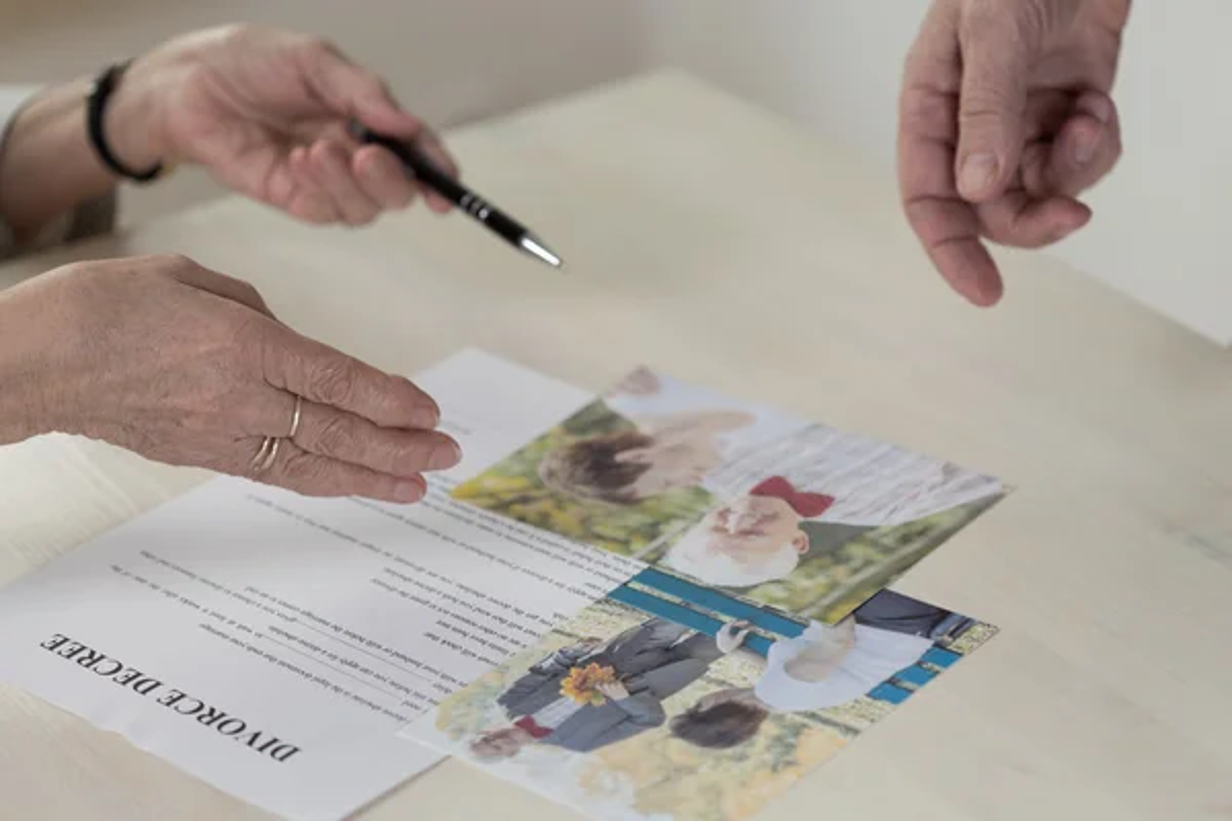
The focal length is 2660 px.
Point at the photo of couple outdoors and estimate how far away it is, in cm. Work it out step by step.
Position in the image: (734, 493)
Endpoints: (454, 489), (980, 514)
Apparent span = sqrt((980 - 454)^2 + (514 - 489)^2) = 527 px
Physical span: about 20.3 cm
Depth = focal length * physical span / apparent span = 2660 * 20.3 / 527 = 102.5 cm
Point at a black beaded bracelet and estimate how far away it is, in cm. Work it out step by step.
Position in the image: (99, 132)
Endpoints: (99, 74), (130, 179)
Apparent span = sqrt((130 - 99)^2 + (179 - 74)^2) = 109 px
Physical span: about 5.1 cm
Depth = focal length * physical span / apparent span = 2660 * 5.1 / 109 = 124.5 cm
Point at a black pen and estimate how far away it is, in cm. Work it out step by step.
Position in the image: (458, 196)
Endpoints: (352, 124), (561, 263)
Apparent span = sqrt((561 - 352)^2 + (263 - 124)^2) = 251 px
Physical span: about 11.2 cm
Depth = focal length * physical span / apparent span = 2660 * 11.2 / 251 = 118.7 cm
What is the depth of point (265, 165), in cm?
122.0
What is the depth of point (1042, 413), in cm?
108.2
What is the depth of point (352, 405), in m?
0.967
